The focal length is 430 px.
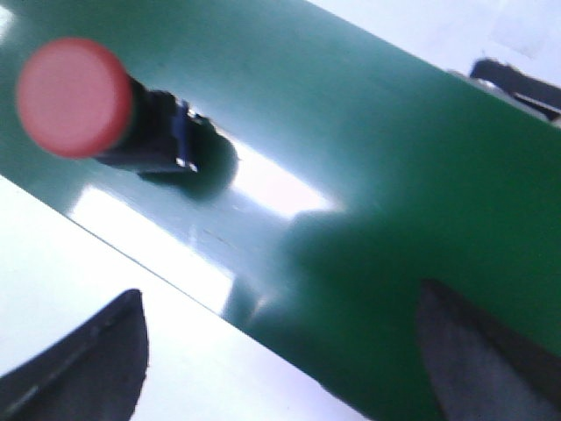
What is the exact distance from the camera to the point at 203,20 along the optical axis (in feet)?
0.695

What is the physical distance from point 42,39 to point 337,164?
163 mm

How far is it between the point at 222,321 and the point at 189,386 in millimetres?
45

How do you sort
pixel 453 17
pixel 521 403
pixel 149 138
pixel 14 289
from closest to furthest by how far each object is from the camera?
pixel 521 403
pixel 149 138
pixel 453 17
pixel 14 289

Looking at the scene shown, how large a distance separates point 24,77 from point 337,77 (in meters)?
0.127

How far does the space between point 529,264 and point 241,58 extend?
0.524 ft

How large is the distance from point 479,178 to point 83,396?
174 mm

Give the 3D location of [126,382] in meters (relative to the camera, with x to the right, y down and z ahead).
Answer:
(-0.035, 0.043, 0.102)

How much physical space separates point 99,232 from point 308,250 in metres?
0.103

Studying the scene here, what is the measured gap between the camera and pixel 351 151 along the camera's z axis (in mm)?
200

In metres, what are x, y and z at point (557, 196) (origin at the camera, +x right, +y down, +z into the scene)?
(0.121, -0.002, 0.188)

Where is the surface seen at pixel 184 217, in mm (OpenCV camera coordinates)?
(-45, 8, 208)

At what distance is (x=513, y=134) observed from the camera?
192mm

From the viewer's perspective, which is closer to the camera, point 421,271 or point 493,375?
point 493,375

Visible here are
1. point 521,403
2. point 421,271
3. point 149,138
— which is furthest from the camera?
point 421,271

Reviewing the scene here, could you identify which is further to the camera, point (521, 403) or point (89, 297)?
point (89, 297)

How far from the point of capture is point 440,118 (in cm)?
19.6

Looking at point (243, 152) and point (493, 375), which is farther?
point (243, 152)

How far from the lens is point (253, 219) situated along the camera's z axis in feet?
0.668

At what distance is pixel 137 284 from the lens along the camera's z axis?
0.283 metres

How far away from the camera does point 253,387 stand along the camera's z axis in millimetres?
269

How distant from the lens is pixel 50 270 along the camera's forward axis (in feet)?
0.955

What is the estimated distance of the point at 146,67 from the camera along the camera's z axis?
8.43 inches
